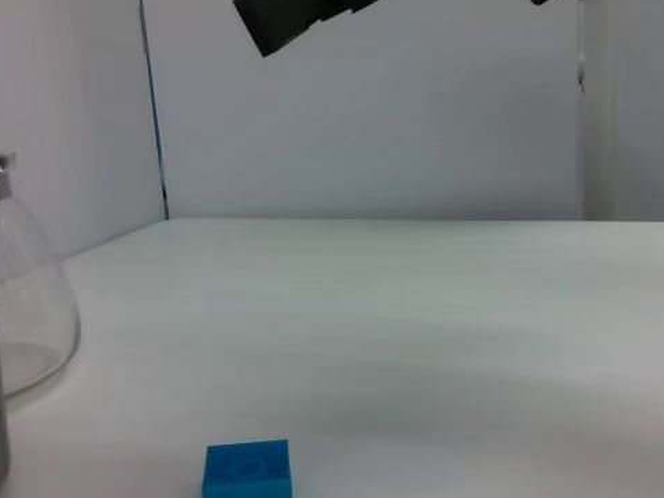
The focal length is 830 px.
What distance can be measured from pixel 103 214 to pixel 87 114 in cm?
8.9

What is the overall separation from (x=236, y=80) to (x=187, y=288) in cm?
27.7

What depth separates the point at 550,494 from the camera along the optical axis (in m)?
0.297

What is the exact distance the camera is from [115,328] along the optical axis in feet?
1.673

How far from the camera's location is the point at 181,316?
52.3 centimetres

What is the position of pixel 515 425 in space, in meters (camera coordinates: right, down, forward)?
(0.075, 0.073, 0.350)

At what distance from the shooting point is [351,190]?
0.786 m

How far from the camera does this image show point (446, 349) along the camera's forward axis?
1.439ft

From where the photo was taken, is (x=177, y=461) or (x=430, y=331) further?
(x=430, y=331)

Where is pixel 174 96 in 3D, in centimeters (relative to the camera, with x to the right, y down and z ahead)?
(-15.3, -14.9, 80.9)

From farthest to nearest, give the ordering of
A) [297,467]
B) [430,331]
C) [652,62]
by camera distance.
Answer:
[652,62] → [430,331] → [297,467]

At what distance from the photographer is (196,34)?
0.788 meters

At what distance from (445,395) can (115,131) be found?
1.584 feet

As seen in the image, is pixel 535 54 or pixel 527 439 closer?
pixel 527 439

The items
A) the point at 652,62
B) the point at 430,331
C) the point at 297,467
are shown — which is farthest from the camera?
the point at 652,62

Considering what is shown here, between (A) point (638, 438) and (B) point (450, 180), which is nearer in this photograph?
(A) point (638, 438)

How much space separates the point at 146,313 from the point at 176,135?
32.5 centimetres

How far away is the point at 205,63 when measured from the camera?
31.23 inches

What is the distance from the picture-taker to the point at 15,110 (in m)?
0.638

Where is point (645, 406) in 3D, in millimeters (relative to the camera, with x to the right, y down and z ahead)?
(131, 66, 361)

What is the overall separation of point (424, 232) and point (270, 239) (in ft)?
0.428

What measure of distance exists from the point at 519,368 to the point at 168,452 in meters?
0.173

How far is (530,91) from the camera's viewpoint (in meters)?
0.725
